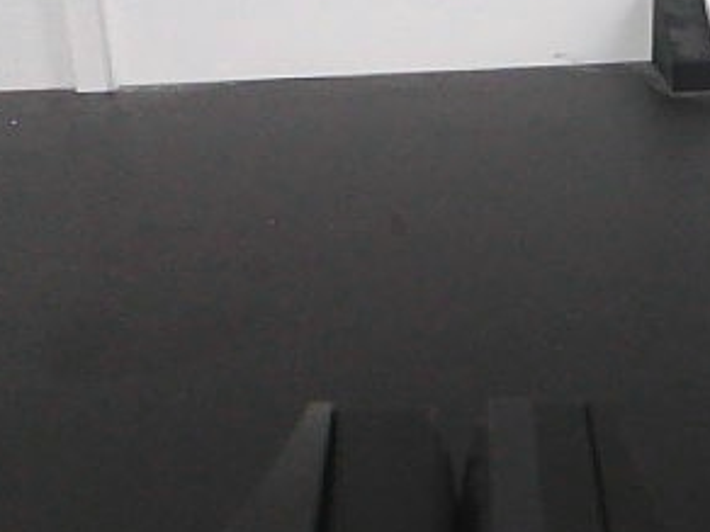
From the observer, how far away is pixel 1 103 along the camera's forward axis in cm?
88.6

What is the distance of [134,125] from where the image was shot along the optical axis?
0.824 meters

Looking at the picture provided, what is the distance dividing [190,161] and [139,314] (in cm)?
20.4

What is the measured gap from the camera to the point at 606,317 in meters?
0.525

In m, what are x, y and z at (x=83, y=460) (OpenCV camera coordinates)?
(-0.098, 0.070, 0.456)

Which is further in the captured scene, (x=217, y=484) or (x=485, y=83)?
(x=485, y=83)

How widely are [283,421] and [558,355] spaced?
4.58 inches

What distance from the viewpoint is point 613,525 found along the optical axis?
0.097 m

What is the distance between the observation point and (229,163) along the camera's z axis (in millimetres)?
739

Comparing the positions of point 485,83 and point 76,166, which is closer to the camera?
point 76,166

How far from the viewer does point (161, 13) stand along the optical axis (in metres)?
0.892

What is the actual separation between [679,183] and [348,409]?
0.921ft

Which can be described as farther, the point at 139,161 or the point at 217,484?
the point at 139,161

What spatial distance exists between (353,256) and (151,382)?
0.139m

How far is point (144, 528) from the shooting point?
0.416 m

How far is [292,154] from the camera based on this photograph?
29.56 inches

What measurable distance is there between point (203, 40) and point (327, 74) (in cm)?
9.5

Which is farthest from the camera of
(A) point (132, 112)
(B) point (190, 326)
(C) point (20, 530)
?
(A) point (132, 112)

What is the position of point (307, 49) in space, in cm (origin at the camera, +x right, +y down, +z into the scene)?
(-3.6, -16.2, 90.0)

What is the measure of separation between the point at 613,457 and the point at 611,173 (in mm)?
594

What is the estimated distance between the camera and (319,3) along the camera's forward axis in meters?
0.885

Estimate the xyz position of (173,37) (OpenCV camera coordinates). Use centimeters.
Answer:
(-13.4, -17.0, 90.0)

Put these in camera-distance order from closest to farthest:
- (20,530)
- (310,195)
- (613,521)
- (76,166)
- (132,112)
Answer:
(613,521)
(20,530)
(310,195)
(76,166)
(132,112)
